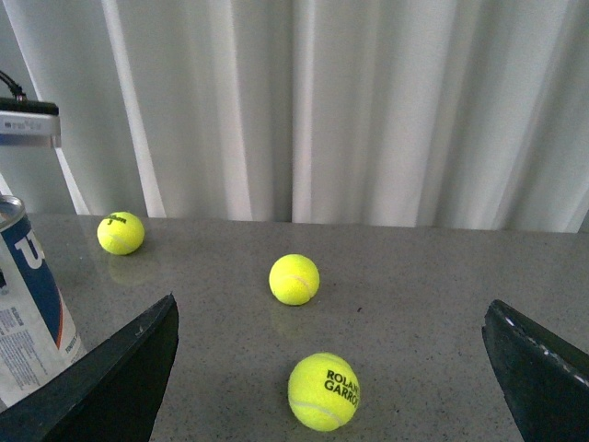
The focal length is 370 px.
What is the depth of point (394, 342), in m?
0.450
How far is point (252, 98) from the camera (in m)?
0.585
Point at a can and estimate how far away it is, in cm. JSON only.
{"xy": [40, 338], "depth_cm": 29.1}
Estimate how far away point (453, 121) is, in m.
0.621
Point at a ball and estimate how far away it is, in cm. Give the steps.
Location: (324, 387)
Edges: (291, 408), (355, 376)
Apparent span = √((355 - 291)² + (408 - 376)²) = 72 px
Real span ≈ 6.5 cm
Depth = focal length · real span / apparent span = 370 · 6.5 / 72 = 33.4 cm
